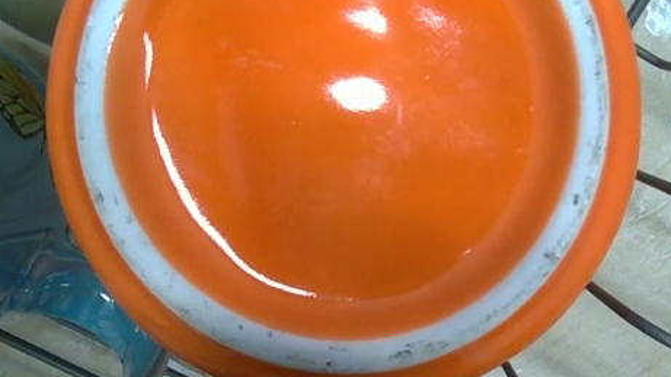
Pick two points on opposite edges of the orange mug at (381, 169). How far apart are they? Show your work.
True span ~ 7.6 cm
Edge pixels: (54, 169), (633, 169)
Span in pixels = 633 - 54 = 579 px
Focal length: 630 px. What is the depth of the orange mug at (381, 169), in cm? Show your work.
Depth = focal length * true span / span in pixels = 630 * 7.6 / 579 = 8.3 cm
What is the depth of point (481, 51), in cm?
8.2
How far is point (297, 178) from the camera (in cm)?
8.5
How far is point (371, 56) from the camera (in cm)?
8.2
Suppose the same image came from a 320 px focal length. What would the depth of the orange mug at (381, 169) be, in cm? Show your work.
Depth = focal length * true span / span in pixels = 320 * 7.6 / 579 = 4.2 cm
